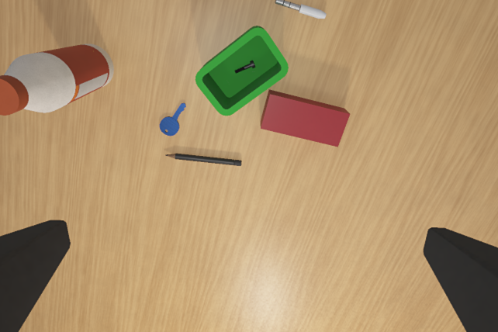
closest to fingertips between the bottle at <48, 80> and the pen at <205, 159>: bottle
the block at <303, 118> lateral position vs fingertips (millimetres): right by 66
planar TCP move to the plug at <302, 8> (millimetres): right by 59, up by 73
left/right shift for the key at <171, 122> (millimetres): left by 105
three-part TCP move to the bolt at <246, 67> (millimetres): left by 5, up by 8, forward by 350
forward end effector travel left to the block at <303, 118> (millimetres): 334
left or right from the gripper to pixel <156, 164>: left
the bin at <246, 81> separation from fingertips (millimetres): 358
